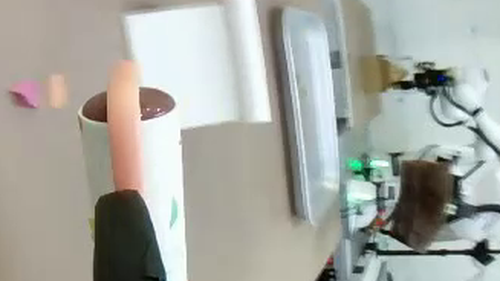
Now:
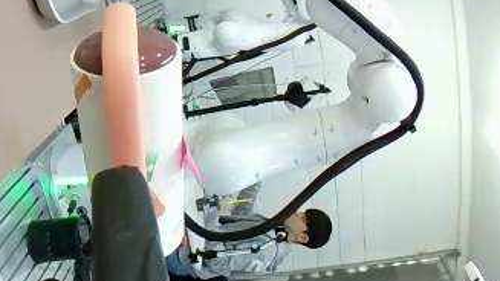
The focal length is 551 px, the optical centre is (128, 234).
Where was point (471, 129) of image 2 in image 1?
out of view
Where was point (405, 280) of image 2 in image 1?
out of view
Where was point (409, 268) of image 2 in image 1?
out of view
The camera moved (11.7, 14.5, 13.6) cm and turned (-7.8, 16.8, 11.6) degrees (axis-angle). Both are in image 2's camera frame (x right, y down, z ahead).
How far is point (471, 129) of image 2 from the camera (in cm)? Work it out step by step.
Same point in image 1: out of view, so can't triangulate
Depth ≈ 336.0 cm
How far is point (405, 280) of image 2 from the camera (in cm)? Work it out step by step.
Same point in image 1: out of view, so can't triangulate
Depth ≈ 399.9 cm
